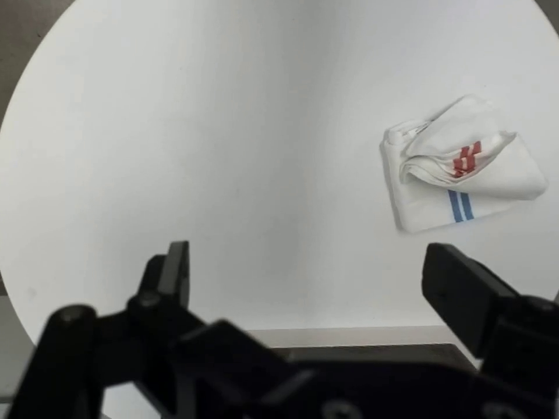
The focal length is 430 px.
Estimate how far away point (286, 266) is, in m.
0.695
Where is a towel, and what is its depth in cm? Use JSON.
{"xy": [465, 172], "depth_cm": 55.2}
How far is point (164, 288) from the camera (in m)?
0.123
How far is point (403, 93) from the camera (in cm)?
61.2
